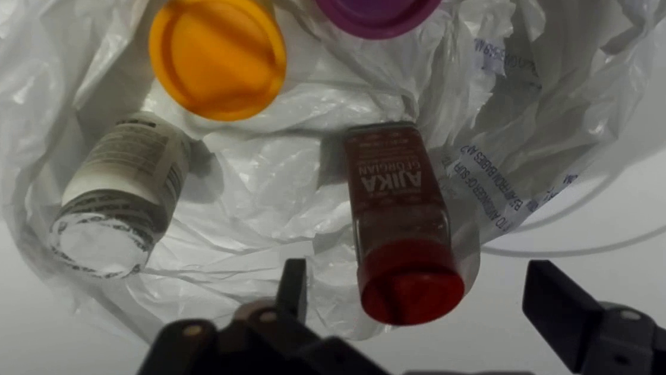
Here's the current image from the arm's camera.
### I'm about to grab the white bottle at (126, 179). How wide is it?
2 in

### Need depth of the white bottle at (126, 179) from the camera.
7 in

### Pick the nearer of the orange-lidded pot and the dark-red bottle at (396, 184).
the orange-lidded pot

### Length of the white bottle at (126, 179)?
3 in

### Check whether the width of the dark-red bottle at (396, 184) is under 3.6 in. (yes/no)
yes

